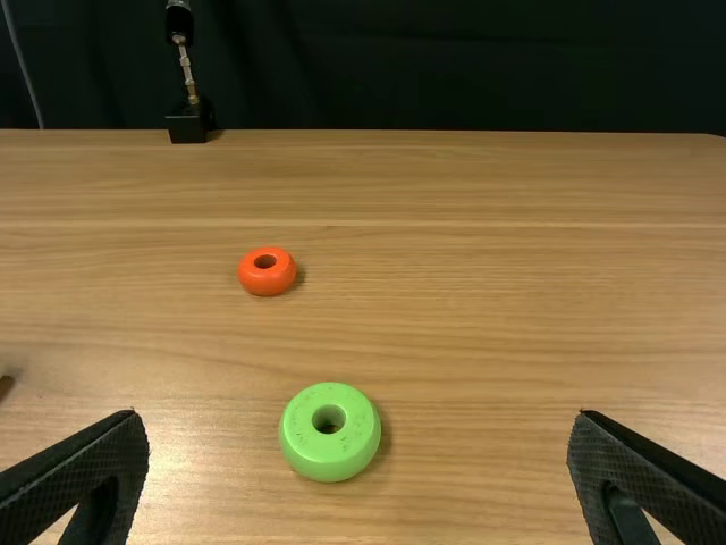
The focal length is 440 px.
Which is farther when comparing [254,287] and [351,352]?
[254,287]

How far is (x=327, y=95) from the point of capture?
67.5cm

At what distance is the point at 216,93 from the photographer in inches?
27.13

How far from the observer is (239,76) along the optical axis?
2.200 feet

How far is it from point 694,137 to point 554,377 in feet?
1.623

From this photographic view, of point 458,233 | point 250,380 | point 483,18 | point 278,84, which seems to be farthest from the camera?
point 278,84

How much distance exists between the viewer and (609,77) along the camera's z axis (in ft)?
2.038

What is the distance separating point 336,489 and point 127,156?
0.483 m

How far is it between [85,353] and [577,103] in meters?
0.691

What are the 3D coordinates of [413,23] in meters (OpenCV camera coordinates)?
(0.080, -0.349, 0.607)

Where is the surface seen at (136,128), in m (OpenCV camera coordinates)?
(-0.355, -0.236, 0.707)

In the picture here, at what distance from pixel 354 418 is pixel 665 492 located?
0.571ft

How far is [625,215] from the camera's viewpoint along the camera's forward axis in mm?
418

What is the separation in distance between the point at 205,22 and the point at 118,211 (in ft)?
1.195

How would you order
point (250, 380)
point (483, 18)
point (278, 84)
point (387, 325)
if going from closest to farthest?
point (250, 380) → point (387, 325) → point (483, 18) → point (278, 84)

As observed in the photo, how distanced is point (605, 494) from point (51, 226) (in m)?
0.477

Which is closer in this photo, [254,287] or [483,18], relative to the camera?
[254,287]

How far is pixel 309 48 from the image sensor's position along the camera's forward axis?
63.9 cm

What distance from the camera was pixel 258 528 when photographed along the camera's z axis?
0.205 m

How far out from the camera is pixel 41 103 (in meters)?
0.674

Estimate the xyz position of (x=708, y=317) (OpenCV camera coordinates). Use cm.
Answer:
(25.2, 3.1, 31.1)

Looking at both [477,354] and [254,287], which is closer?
[477,354]

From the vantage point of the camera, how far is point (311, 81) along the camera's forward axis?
0.665 m
